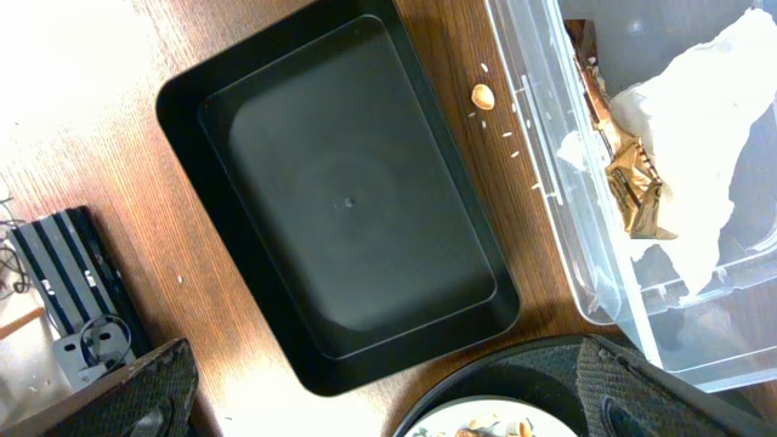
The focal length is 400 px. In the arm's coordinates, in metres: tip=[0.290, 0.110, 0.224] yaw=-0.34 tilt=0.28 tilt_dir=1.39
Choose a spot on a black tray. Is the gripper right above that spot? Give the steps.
Black tray: pixel (304, 123)
Going straight down, the gripper lands at: (401, 210)
Error right in the image ≈ -0.077 m
Error up in the image ≈ 0.069 m
Image right, in the arm's axes = (cos(yaw), sin(yaw)) = (cos(-0.34), sin(-0.34)) = (0.943, -0.333)
Image up, in the arm's axes = (-sin(yaw), cos(yaw)) = (0.333, 0.943)
Move = error right × image right + error up × image up = -0.077 × (0.943, -0.333) + 0.069 × (0.333, 0.943) = (-0.050, 0.091) m
Goal = tip + move = (0.290, 0.110) + (-0.050, 0.091) = (0.240, 0.201) m
Distance to move = √((-0.050)² + 0.091²) = 0.104 m
Lined up (within 0.02 m)? 0.104 ≥ 0.02, so no
